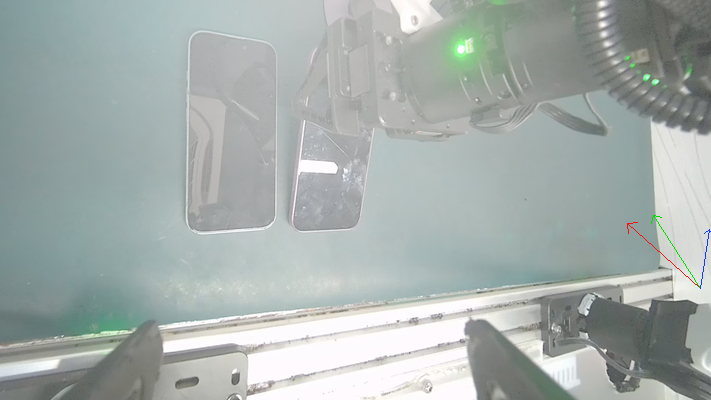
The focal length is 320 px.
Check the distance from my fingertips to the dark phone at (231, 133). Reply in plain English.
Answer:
Looks like 190 millimetres.
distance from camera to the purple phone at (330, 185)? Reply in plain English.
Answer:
I'd say 297 millimetres.
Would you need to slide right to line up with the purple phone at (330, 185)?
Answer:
Yes
